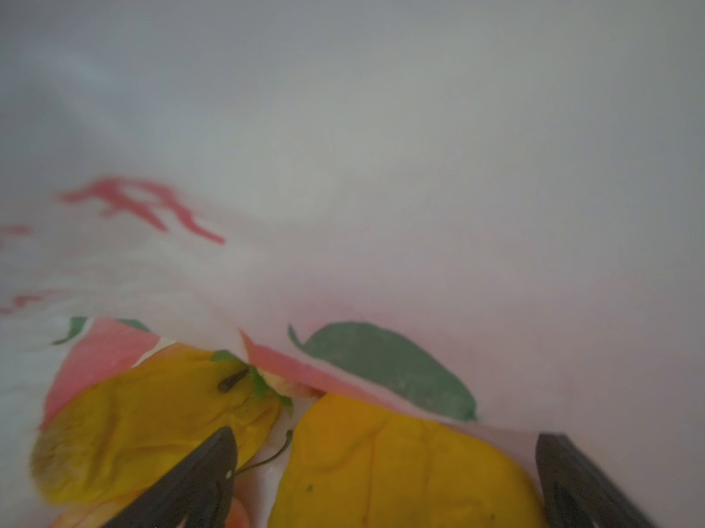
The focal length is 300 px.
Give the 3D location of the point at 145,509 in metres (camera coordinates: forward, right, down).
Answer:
(0.063, -0.043, 0.048)

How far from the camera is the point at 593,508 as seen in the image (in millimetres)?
65

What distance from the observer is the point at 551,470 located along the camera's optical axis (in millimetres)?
82

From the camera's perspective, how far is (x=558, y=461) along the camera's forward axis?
3.08 inches

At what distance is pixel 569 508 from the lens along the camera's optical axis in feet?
0.262

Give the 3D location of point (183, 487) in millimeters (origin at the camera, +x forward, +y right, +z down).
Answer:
(72, -40, 50)

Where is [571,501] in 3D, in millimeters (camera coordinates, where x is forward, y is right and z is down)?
(78, 61, 62)

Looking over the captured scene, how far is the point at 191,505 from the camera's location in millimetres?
75

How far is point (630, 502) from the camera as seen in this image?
6.0cm

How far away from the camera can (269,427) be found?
5.74 inches

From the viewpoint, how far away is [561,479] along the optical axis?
0.078 m

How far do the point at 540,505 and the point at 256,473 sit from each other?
12.1 centimetres

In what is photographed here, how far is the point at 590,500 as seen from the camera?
0.067 m
